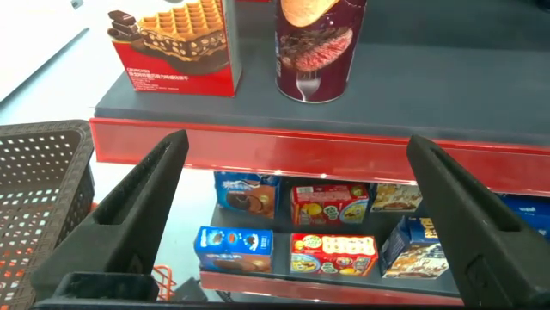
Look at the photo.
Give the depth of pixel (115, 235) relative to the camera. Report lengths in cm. Looks like 7.7 centimeters.
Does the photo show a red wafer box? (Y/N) Y
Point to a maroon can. (314, 47)
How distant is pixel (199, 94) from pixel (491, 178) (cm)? Estimated: 24.7 centimeters.
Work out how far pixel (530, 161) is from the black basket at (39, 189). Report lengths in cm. 49.4 centimeters or so.
